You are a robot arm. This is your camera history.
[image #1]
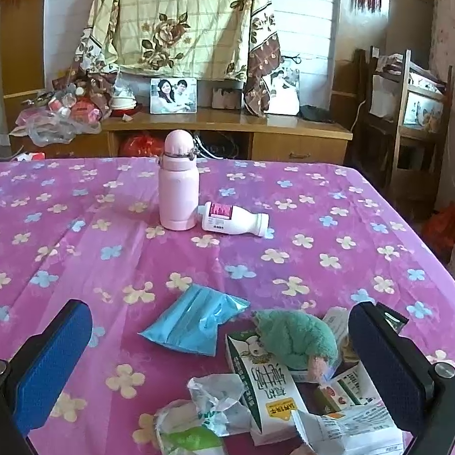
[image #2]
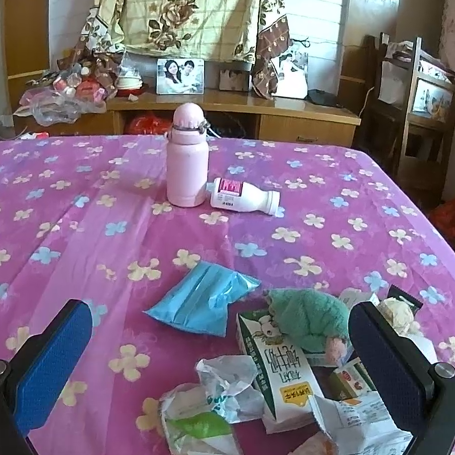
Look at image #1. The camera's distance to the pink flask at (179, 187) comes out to 49.0 cm.
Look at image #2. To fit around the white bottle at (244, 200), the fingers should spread 5.0 cm.
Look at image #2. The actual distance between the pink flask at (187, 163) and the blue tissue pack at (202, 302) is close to 23.9 cm.
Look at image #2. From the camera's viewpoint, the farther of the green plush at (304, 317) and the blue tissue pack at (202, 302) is the blue tissue pack.
